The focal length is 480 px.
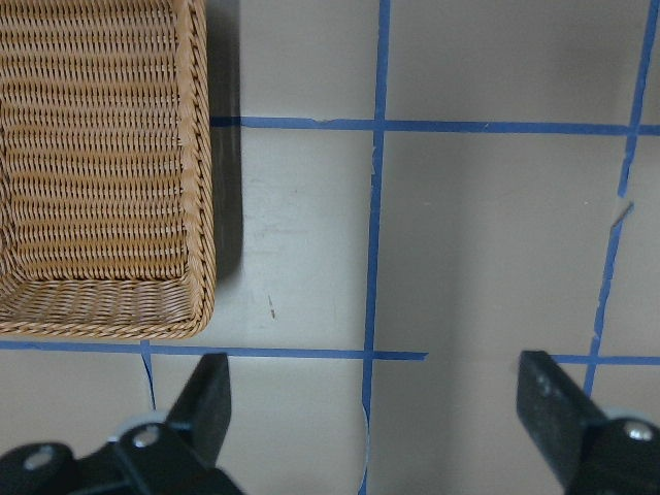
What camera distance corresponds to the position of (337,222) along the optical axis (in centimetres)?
47.6

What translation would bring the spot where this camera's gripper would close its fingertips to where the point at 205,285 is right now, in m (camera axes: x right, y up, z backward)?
(-0.129, 0.004, -0.267)

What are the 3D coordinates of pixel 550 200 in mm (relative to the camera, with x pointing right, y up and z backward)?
(206, 44, -469)

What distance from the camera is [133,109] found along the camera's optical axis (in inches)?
17.29

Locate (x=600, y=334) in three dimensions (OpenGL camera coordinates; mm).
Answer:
(275, -93, -506)

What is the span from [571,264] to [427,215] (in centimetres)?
15.6

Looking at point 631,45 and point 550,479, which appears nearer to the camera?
point 631,45

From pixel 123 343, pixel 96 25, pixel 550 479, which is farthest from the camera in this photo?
pixel 550 479

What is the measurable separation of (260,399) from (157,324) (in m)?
0.15

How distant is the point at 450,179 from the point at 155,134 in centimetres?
28.0

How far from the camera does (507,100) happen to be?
1.459 ft

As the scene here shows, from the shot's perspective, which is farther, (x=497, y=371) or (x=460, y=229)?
(x=497, y=371)

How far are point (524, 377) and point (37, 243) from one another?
1.587ft

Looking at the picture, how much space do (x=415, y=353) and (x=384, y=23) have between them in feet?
1.07

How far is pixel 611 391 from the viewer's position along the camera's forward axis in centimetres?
52.3

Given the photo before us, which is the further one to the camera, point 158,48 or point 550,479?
point 550,479

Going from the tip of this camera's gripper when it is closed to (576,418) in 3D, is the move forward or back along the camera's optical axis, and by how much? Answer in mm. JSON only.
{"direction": "back", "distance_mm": 51}

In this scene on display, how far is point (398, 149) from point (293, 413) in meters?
0.31

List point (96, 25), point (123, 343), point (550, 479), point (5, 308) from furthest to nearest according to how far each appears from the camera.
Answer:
point (550, 479), point (123, 343), point (5, 308), point (96, 25)

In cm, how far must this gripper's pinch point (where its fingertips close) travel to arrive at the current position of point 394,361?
36.9

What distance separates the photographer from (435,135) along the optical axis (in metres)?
0.45

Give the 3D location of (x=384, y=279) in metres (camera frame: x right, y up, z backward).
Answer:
(0.046, -0.035, -0.491)

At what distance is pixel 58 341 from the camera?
1.686ft

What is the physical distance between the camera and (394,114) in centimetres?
44.9

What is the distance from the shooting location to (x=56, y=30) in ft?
1.39

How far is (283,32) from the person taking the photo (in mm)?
431

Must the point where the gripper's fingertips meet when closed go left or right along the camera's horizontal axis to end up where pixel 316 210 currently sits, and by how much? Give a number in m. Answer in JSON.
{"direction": "left", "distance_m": 0.033}
